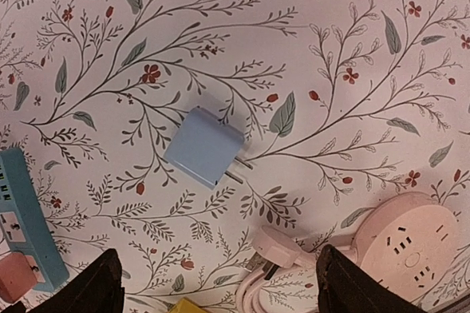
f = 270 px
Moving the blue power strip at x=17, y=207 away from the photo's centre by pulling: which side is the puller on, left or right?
left

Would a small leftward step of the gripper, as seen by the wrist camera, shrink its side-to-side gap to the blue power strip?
yes

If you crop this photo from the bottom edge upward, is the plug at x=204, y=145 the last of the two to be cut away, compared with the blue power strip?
yes

